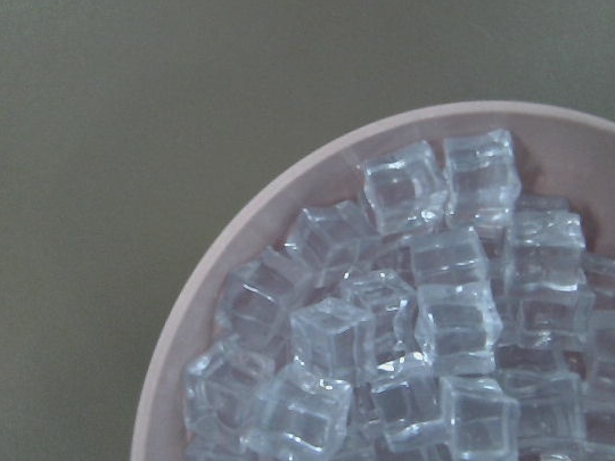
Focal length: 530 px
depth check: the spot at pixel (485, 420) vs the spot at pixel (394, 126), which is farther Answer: spot at pixel (485, 420)
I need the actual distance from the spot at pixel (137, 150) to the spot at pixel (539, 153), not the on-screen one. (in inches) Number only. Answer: 6.5
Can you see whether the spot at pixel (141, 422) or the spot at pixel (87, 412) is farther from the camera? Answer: spot at pixel (87, 412)
